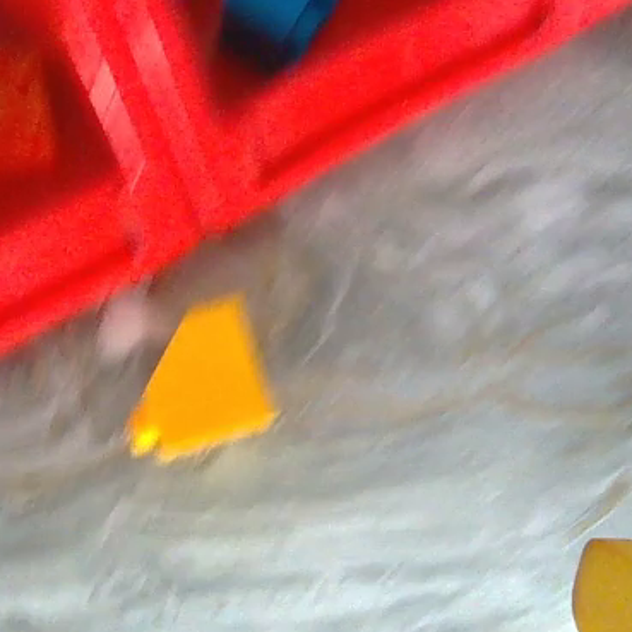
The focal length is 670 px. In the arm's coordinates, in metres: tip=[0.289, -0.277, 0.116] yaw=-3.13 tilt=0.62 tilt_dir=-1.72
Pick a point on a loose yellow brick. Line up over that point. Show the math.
Loose yellow brick: at (201, 381)
Spot straight below the gripper: (211, 510)
Gap right in the picture ≈ -0.005 m
Gap up in the picture ≈ 0.033 m
Picture right, in the arm's axes = (cos(yaw), sin(yaw)) = (cos(-3.13), sin(-3.13)) = (-1.000, -0.012)
Picture up, in the arm's axes = (-sin(yaw), cos(yaw)) = (0.012, -1.000)
Move = gap right * picture right + gap up * picture up = -0.005 * (-1.000, -0.012) + 0.033 * (0.012, -1.000) = (0.005, -0.033) m
Goal = tip + move = (0.289, -0.277) + (0.005, -0.033) = (0.294, -0.310) m
Length of the move = sqrt(0.005^2 + (-0.033)^2) = 0.033 m
Lined up before the move (within 0.02 m)? 0.033 >= 0.02, so no
